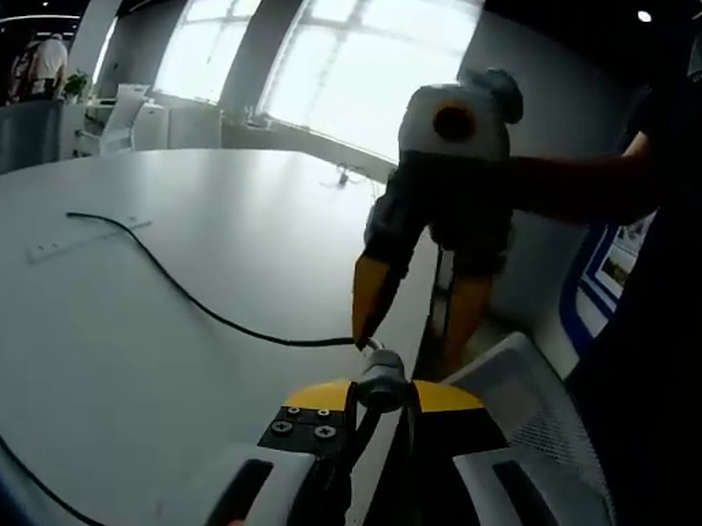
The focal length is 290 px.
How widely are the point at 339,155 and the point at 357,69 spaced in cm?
86.5

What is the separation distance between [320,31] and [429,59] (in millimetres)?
1198

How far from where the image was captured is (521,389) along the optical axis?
0.777 ft

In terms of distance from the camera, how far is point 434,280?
2.447ft

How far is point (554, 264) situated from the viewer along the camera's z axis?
6.435 feet

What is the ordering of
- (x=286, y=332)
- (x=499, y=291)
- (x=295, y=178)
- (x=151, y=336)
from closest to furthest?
(x=151, y=336)
(x=286, y=332)
(x=295, y=178)
(x=499, y=291)

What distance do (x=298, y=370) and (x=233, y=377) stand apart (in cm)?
8.4

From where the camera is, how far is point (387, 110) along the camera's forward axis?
7.473 ft

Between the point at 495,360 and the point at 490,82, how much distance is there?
28.2cm

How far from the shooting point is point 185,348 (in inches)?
11.75

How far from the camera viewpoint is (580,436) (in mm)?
147

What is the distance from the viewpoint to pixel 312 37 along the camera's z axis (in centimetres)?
228.9

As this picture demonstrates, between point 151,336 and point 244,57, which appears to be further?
point 244,57

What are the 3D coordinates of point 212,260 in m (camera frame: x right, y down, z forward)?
(-0.251, -0.003, 0.481)

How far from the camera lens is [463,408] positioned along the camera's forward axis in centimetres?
8.4

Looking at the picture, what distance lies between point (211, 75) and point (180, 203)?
3427mm

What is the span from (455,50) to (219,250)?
2.52m

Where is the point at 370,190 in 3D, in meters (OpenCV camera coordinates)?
(0.106, -0.401, 1.568)

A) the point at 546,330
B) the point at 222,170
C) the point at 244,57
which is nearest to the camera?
the point at 222,170

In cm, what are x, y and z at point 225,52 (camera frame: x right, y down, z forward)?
(-168.0, -260.2, 265.7)

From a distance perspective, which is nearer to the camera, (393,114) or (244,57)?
(393,114)

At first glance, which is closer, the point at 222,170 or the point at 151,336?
the point at 151,336

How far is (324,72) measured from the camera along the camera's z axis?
236.6 cm
